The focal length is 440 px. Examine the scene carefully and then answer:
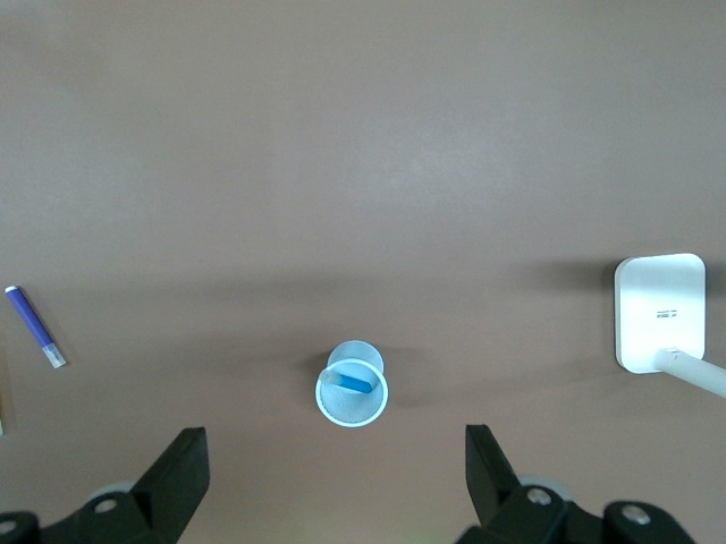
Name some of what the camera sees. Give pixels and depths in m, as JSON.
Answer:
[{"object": "blue marker", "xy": [351, 383], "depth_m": 0.598}]

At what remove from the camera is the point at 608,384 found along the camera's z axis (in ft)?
2.115

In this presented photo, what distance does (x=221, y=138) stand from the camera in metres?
0.599

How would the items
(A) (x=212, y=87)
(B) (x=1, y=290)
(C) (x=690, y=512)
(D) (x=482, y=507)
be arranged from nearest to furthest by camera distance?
(D) (x=482, y=507)
(A) (x=212, y=87)
(B) (x=1, y=290)
(C) (x=690, y=512)

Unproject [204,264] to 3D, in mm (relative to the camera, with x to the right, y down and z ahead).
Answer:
(-229, -13, 623)

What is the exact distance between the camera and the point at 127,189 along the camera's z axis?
23.96 inches

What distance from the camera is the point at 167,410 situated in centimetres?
65.4

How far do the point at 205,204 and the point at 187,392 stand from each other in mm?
280

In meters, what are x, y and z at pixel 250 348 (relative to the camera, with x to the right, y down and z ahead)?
(-0.169, 0.109, 0.640)

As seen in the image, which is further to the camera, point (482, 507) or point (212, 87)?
point (212, 87)

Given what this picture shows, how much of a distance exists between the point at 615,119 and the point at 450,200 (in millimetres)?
247

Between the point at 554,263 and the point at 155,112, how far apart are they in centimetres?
59.0

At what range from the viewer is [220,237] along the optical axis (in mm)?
617

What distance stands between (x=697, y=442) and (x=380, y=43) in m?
0.743

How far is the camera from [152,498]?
0.113 metres

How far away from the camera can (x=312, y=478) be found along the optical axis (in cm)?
66.9

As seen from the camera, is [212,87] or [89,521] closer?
[89,521]

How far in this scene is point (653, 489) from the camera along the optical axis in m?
0.668
